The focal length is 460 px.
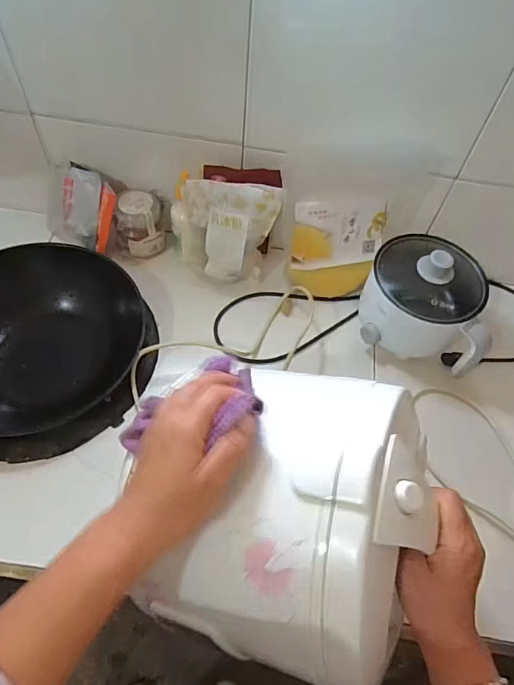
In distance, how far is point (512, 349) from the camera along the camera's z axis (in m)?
0.79

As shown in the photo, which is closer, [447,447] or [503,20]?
[503,20]

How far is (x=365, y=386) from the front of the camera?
1.369 feet

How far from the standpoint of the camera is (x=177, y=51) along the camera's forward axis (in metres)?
0.60

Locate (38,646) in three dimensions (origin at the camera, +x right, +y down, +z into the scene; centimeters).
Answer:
(-12.9, 18.0, 27.3)

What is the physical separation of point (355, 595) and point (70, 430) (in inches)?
19.15

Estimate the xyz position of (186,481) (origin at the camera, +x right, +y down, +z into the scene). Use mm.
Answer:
(-47, 94, 313)

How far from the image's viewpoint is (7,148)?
777 millimetres

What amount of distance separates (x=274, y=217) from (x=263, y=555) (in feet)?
1.73

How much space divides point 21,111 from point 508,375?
88.7cm

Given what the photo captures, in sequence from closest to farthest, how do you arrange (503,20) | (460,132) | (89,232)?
(503,20) < (460,132) < (89,232)

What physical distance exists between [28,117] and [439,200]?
661mm

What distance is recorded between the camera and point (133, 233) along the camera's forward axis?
0.79 metres

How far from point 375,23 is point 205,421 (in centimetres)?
53.2

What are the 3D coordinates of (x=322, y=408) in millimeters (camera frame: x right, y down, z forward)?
(56, 56, 391)

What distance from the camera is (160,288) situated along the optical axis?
831mm

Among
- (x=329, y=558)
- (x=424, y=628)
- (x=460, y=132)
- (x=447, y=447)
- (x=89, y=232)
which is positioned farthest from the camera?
(x=89, y=232)

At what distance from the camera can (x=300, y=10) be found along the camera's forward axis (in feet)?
1.83

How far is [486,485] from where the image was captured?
676mm

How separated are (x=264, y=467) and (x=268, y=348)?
419 millimetres

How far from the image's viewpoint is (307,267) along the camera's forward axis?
77.7 centimetres

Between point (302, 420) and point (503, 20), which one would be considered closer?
point (302, 420)

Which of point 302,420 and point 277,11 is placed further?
point 277,11
